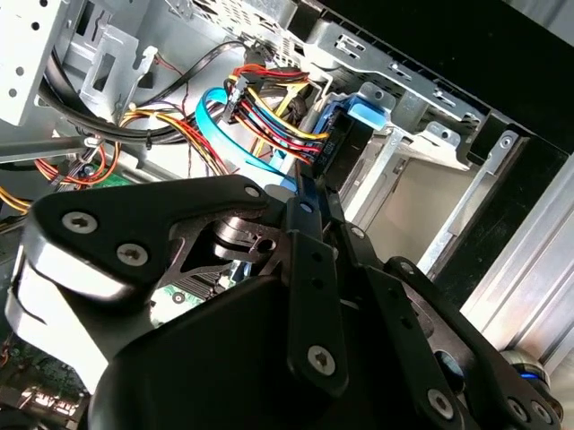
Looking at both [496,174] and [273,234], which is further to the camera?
[496,174]

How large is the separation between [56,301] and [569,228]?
432mm

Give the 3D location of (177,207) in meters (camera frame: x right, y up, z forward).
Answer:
(-0.026, 0.001, 0.086)

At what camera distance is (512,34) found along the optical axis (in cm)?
14.2

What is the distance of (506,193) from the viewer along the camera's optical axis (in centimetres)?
15.7

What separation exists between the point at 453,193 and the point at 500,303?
0.231 m

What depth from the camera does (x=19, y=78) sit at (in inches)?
6.13

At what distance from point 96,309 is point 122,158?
0.917 ft

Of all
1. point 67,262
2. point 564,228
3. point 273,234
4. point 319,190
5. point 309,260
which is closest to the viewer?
point 67,262

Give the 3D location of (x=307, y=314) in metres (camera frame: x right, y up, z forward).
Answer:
(0.004, -0.021, 0.074)

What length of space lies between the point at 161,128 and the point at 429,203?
0.201m

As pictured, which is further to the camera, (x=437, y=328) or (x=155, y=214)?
(x=437, y=328)

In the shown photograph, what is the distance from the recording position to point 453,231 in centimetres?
16.7

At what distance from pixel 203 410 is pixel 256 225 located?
2.30 inches

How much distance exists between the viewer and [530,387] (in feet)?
0.291

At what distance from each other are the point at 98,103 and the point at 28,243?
228mm

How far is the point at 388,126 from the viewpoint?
0.571ft

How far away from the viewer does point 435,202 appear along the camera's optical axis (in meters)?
0.228

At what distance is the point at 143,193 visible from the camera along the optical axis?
8.6 centimetres

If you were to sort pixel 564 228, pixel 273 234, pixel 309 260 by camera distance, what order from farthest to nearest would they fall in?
pixel 564 228 → pixel 273 234 → pixel 309 260

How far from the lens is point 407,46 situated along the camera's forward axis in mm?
142

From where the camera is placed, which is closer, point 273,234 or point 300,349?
point 300,349

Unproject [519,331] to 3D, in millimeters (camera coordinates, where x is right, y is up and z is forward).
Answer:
(249, -126, 373)
